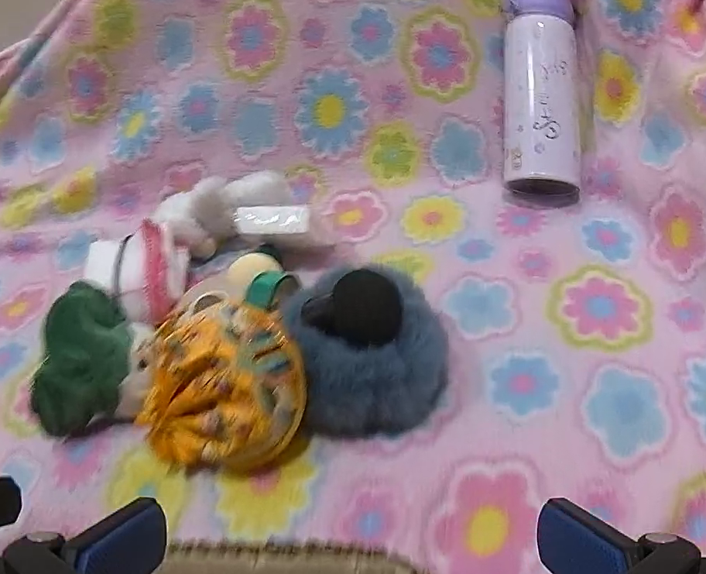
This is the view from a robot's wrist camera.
Who's closer to the camera, the flowered pink blanket near <690, 331> or the orange patterned pouch near <226, 386>?
[a] the flowered pink blanket
[b] the orange patterned pouch

[b] the orange patterned pouch

What's the distance from my viewpoint to the green plush near <79, 359>?
[a] 17.1 in
[b] 11.4 in
[c] 25.8 in
[d] 38.9 in

[b] 11.4 in

Ranking the purple bottle near <542, 91> and the black ball near <361, 307> by distance from the camera, which comes out farther?
[a] the black ball
[b] the purple bottle

[b] the purple bottle

Camera-to-white plush near <203, 214> range?
[a] 37.0 in
[b] 17.0 in

[b] 17.0 in

